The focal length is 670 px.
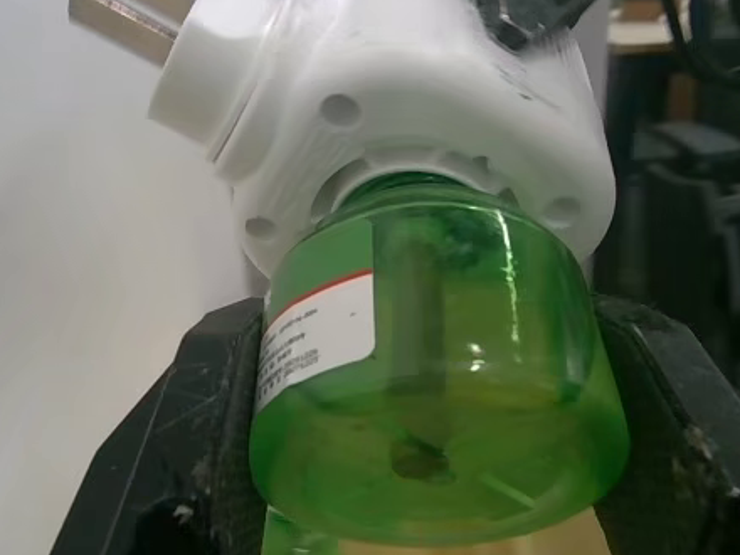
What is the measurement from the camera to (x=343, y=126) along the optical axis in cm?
8.6

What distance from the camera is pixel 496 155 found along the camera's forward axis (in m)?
0.09

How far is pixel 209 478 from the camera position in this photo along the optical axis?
6.1 cm

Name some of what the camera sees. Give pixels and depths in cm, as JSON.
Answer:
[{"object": "green bottle", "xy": [434, 394], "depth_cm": 6.2}]

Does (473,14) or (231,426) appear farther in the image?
(473,14)

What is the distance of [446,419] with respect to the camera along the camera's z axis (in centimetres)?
6.5

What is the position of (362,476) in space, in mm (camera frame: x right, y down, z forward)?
(-1, 21, 72)

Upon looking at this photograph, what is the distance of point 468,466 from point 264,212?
0.04 meters

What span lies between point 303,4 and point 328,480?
0.07m

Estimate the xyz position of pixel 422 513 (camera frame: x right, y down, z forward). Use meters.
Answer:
(0.006, 0.027, 0.077)

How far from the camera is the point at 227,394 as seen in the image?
7.1 centimetres

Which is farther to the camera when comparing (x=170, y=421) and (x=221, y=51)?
(x=221, y=51)

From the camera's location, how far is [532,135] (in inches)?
3.57

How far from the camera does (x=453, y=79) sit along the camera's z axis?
0.270ft

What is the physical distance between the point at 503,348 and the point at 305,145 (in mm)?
40

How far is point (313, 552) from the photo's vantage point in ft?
1.11

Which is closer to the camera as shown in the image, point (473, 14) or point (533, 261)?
point (533, 261)
